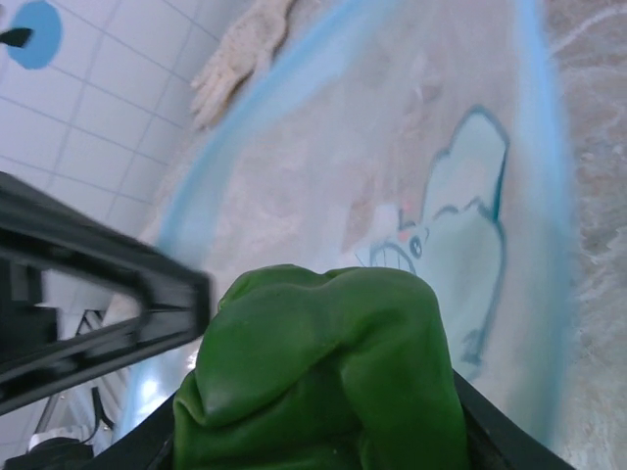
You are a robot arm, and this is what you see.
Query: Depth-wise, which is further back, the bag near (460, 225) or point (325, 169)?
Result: point (325, 169)
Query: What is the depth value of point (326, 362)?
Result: 67 mm
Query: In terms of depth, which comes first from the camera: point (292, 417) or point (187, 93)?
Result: point (292, 417)
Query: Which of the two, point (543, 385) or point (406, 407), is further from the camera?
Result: point (543, 385)
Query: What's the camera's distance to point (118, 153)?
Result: 579 mm
